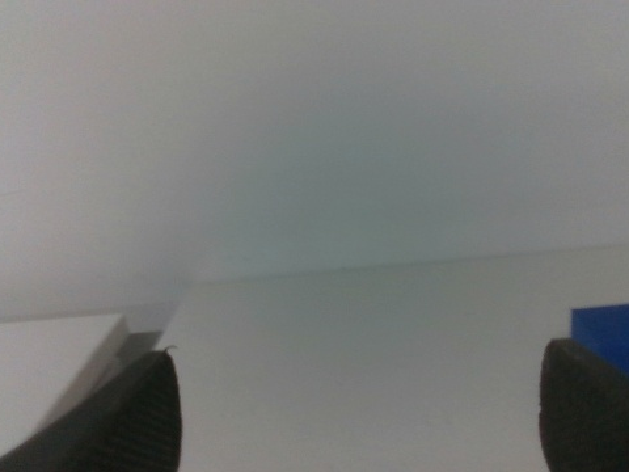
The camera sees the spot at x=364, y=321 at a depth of 21.5 inches.
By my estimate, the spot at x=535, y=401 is 16.1 inches from the camera.
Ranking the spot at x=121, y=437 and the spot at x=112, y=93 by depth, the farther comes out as the spot at x=112, y=93.
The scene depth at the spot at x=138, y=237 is 25.9 inches.
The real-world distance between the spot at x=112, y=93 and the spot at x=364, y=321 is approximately 13.1 inches.
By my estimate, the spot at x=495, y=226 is 24.4 inches from the camera.
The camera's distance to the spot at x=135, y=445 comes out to 3.9 inches.
